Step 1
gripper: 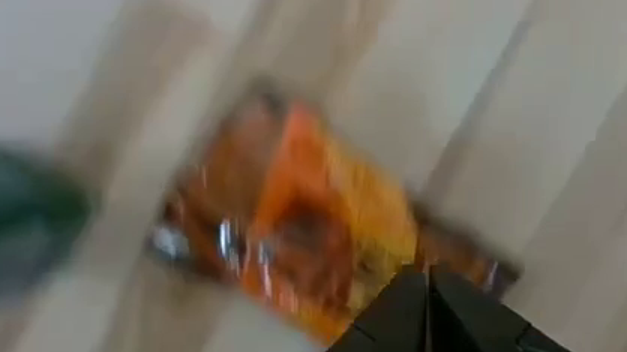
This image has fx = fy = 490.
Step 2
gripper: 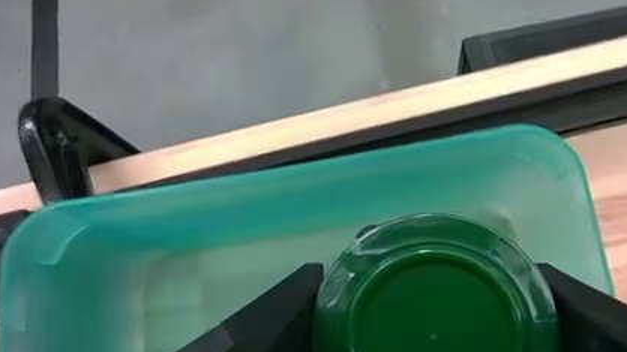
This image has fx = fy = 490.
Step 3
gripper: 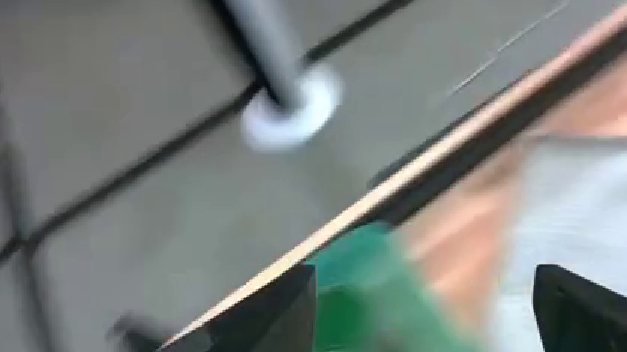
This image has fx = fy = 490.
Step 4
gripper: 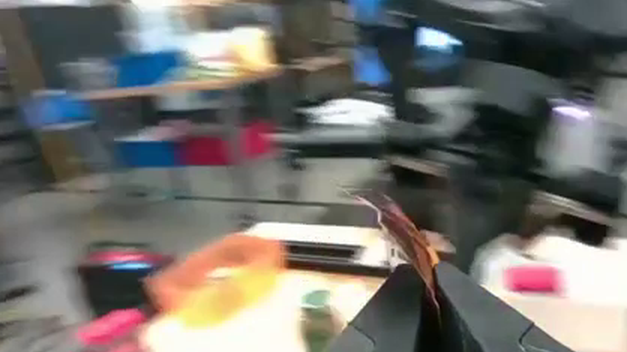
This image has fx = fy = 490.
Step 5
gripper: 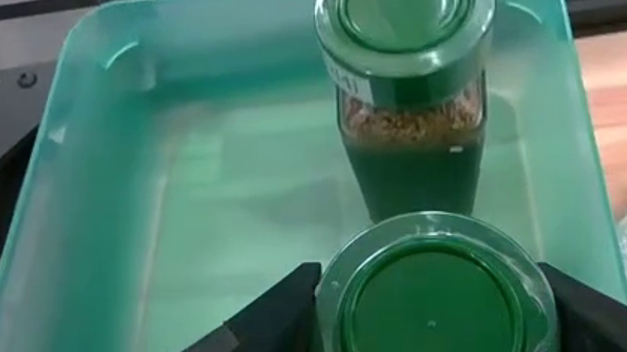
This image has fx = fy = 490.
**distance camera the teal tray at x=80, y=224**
Roughly 202mm from the viewpoint.

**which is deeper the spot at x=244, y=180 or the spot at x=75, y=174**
I'd go with the spot at x=244, y=180.

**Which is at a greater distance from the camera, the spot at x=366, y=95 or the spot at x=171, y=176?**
Farther: the spot at x=171, y=176

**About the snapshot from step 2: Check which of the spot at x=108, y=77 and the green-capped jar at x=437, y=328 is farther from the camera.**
The spot at x=108, y=77 is deeper.

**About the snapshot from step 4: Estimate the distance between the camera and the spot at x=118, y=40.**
The camera is 4330mm from the spot at x=118, y=40.

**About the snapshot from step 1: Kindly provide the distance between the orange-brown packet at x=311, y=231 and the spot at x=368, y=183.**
Straight line: 27mm.

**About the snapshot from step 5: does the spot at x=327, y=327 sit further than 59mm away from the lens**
yes

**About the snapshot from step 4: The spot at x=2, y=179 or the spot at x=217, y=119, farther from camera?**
Farther: the spot at x=2, y=179

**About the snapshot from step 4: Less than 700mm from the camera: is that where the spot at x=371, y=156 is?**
no

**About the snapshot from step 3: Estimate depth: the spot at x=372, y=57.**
The depth is 1674mm.

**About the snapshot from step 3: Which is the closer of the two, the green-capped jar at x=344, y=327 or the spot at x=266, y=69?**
The green-capped jar at x=344, y=327, by the look of it.

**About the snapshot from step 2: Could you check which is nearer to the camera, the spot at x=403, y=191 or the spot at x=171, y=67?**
That's the spot at x=403, y=191.

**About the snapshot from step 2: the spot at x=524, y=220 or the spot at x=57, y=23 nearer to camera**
I'd say the spot at x=524, y=220.

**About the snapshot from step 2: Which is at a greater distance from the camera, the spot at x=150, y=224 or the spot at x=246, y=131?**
Farther: the spot at x=246, y=131

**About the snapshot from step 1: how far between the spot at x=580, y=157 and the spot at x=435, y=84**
It's about 62mm.

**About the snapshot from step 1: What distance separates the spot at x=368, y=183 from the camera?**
The depth is 180mm.

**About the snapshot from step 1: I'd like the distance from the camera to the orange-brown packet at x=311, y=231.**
Roughly 180mm from the viewpoint.

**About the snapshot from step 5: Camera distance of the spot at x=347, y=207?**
That's 217mm.

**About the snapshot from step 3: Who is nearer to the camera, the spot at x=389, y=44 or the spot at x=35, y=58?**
Looks like the spot at x=389, y=44.

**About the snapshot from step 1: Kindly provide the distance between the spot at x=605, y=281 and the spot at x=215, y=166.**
It's about 158mm.

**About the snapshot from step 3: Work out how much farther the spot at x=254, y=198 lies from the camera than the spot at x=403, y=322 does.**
About 1154mm further away.

